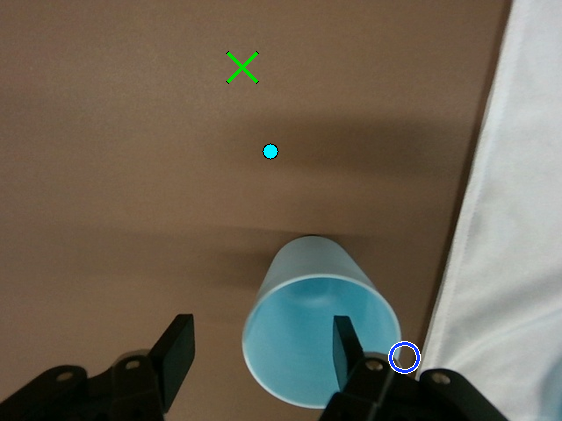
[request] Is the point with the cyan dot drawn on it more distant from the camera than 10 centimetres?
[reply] yes
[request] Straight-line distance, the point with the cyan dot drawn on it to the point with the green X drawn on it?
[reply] 5.4 centimetres
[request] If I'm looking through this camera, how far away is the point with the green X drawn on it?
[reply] 20.9 centimetres
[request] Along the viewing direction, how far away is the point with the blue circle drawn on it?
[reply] 26.5 centimetres
